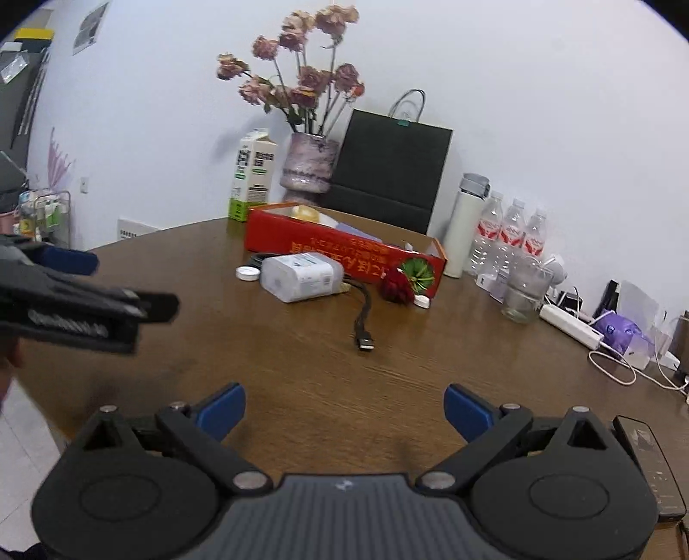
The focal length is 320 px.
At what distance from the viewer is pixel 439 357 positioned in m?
0.341

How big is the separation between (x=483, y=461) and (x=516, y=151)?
0.863 m

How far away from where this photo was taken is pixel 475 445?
0.068m

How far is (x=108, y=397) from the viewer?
0.172 m

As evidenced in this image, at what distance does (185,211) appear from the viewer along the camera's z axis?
1.019 metres

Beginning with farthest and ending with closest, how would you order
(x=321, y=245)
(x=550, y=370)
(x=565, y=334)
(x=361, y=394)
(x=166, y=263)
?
(x=565, y=334)
(x=321, y=245)
(x=166, y=263)
(x=550, y=370)
(x=361, y=394)

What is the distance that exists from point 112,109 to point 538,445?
172.5cm

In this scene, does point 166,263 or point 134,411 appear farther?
point 166,263

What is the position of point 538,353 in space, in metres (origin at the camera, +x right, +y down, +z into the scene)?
(0.290, 0.064, 0.416)

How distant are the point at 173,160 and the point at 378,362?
1114mm

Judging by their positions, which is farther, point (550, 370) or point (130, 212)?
point (130, 212)

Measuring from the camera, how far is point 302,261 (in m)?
0.387

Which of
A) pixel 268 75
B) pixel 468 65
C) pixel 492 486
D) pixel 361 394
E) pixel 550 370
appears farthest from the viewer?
pixel 268 75

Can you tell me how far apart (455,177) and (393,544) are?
852 mm

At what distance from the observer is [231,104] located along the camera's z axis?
33.03 inches

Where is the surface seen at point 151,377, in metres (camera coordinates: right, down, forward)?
(-0.146, 0.050, 0.206)

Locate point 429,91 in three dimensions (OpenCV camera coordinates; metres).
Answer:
(0.220, -0.577, 0.681)

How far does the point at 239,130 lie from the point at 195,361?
2.964 ft

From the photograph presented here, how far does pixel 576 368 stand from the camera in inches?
15.82

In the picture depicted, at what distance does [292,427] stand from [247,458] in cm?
4.1

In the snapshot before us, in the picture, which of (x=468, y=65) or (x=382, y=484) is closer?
(x=382, y=484)

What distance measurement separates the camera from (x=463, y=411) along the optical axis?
0.375ft

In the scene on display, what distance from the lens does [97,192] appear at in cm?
112.2
